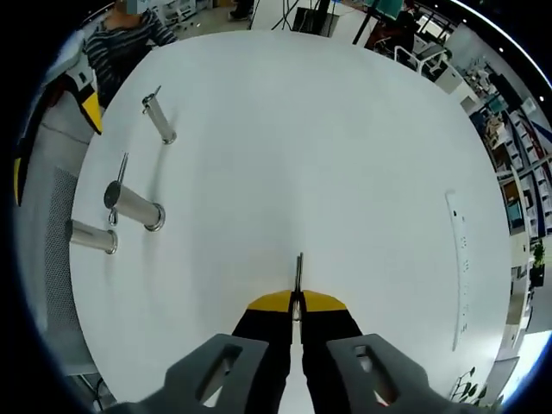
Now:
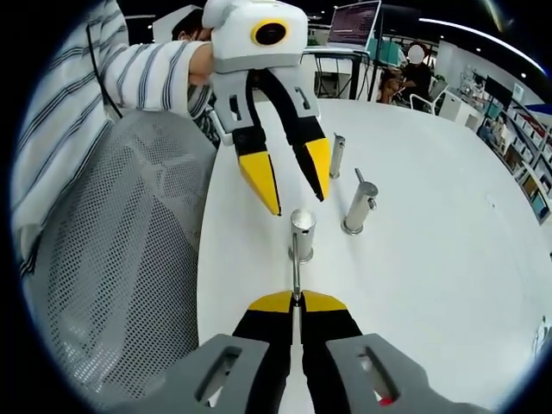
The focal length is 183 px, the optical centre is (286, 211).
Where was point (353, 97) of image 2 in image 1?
[316, 34]
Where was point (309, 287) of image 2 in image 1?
[114, 278]
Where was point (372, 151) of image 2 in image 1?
[256, 98]
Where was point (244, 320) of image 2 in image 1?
on the gripper
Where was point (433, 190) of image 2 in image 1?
[337, 168]
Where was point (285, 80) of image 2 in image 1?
out of view
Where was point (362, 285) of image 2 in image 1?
[151, 292]
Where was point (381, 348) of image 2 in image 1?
on the gripper
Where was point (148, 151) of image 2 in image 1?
out of view
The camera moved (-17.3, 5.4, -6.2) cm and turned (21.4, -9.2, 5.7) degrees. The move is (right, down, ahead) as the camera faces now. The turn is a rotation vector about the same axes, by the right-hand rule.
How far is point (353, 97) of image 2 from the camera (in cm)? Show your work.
Same point in image 1: (316, 34)
Lens distortion: too large to triangulate
Depth by eye ≈ 71.5 cm
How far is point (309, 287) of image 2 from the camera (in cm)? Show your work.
Same point in image 1: (114, 278)
Lens distortion: too large to triangulate
Depth by eye ≈ 16.6 cm
